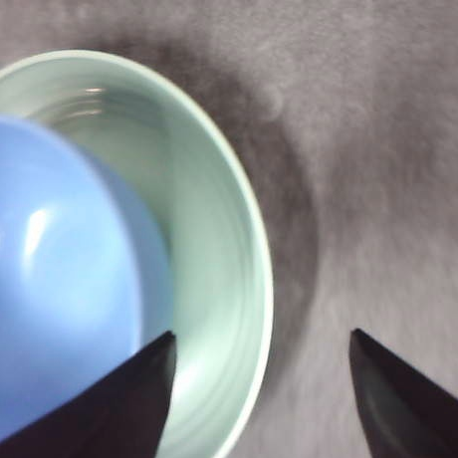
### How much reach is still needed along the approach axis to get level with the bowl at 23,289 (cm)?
10.6 cm

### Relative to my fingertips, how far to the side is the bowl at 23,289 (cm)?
12.5 cm left

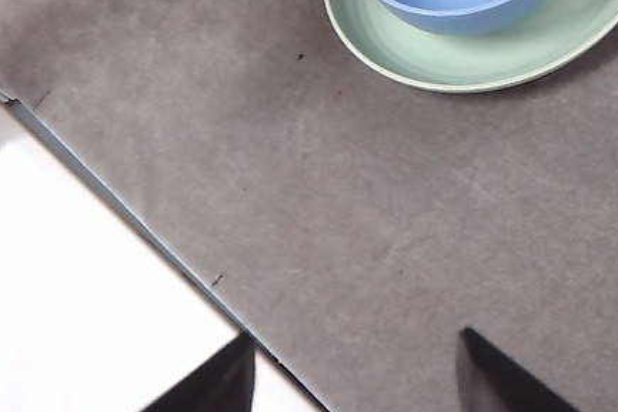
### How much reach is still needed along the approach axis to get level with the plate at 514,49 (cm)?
28.4 cm

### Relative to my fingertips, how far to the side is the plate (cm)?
9.6 cm right

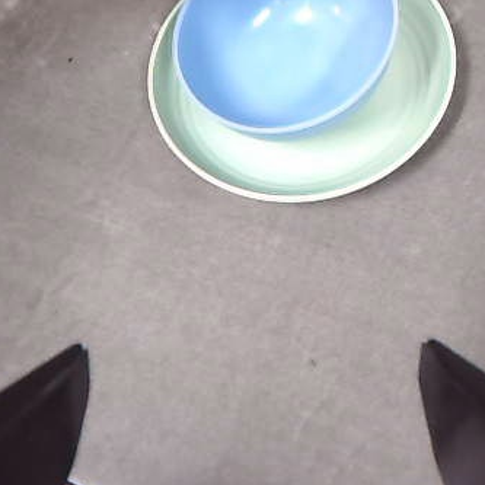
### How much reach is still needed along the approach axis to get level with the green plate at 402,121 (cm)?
31.2 cm

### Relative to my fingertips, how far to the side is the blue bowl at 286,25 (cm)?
2.3 cm right

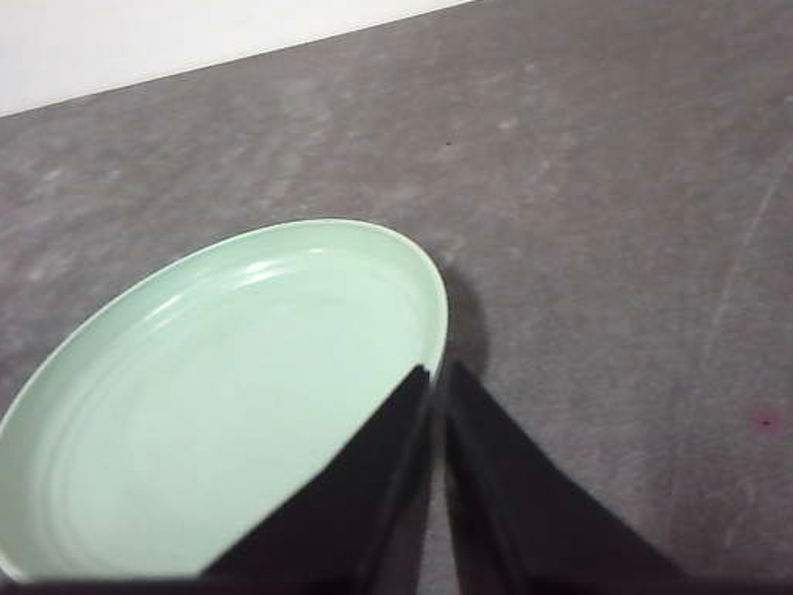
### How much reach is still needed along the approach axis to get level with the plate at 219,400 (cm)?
15.9 cm

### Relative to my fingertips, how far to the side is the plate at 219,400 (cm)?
9.6 cm left

